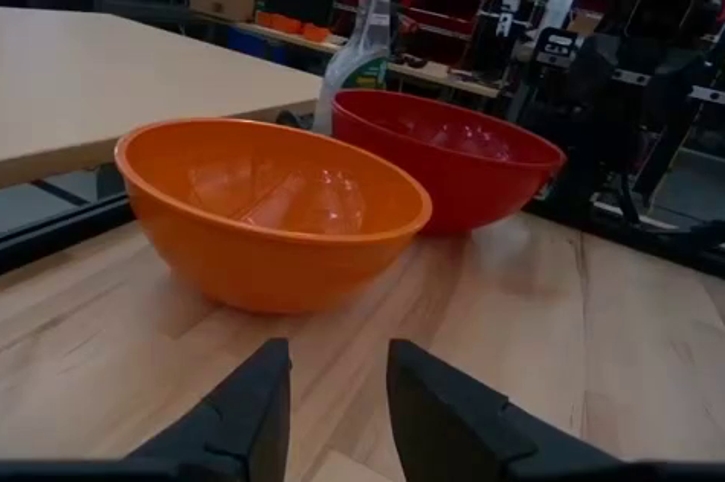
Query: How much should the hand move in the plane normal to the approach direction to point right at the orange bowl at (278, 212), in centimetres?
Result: left: 3.4 cm; down: 3.5 cm
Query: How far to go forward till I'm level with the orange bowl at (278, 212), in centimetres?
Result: 32.1 cm
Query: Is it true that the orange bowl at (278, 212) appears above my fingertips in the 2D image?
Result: yes
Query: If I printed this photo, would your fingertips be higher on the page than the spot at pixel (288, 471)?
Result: yes
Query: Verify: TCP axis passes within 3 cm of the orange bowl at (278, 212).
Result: no
